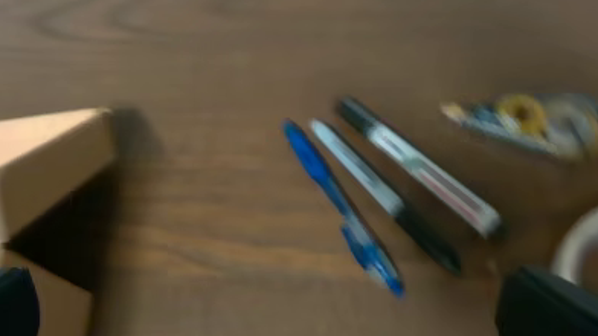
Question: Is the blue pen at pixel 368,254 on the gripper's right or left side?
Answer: From what I can see, right.

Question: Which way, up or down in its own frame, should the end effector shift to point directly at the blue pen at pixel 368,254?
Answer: You'd move down.

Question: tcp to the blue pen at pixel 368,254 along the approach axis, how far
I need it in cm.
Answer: 16.9 cm in the pointing direction.

